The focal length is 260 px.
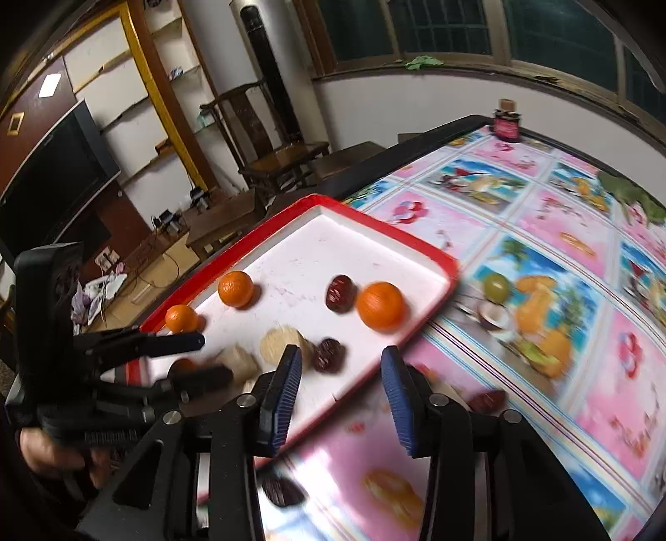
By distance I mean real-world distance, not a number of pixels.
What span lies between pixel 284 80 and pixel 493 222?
180.7cm

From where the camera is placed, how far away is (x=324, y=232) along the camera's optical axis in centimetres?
29.1

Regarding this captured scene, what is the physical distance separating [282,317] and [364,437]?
0.125 meters

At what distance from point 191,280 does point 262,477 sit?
214mm

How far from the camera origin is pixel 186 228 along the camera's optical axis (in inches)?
55.60

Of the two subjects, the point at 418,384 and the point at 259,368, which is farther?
the point at 259,368

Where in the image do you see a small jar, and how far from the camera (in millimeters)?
[507, 123], 345 millimeters

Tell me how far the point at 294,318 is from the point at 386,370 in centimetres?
13.1

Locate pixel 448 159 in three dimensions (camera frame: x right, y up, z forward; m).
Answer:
(0.178, 0.208, 0.356)

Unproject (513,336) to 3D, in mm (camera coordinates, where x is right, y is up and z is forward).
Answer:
(135, -39, 164)

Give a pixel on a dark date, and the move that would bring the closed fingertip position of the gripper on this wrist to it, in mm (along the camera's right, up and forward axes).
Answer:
(329, 355), offset (-9, -12, 47)

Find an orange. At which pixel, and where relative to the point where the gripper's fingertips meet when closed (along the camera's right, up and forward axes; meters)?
(381, 306), offset (0.027, 0.023, 0.046)

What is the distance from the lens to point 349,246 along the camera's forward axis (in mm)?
264

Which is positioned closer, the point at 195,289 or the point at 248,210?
the point at 195,289

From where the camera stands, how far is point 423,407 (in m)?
0.073

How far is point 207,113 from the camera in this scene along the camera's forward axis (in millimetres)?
1305

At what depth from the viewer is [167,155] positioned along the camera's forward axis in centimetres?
136.4

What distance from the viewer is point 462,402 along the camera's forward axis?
147 mm

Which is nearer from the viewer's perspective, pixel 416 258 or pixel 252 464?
pixel 252 464

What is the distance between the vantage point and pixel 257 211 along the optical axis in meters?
1.058

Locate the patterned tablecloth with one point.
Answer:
[583, 258]
